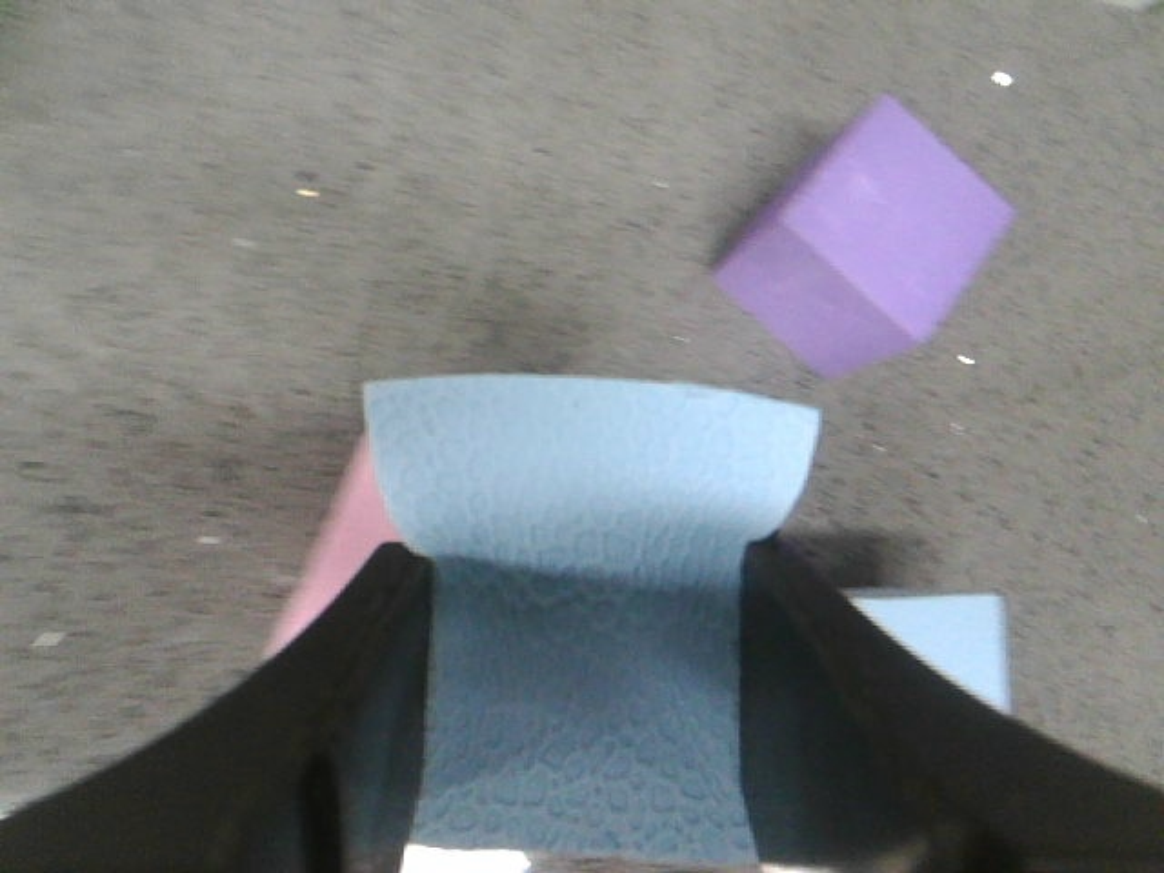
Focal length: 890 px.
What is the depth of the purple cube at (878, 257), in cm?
27.6
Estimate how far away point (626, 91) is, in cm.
33.4
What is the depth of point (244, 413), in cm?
28.0
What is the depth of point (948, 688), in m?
0.082
